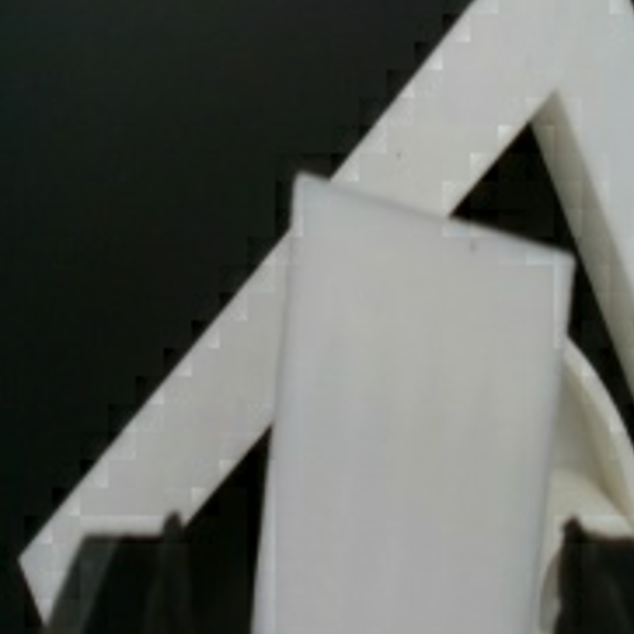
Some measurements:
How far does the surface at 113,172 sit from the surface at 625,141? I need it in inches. Around 5.7 in, point to point.
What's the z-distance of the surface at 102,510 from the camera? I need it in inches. Around 5.9 in.
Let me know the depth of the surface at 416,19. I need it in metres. 0.160 m or so.
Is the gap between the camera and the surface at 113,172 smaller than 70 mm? no
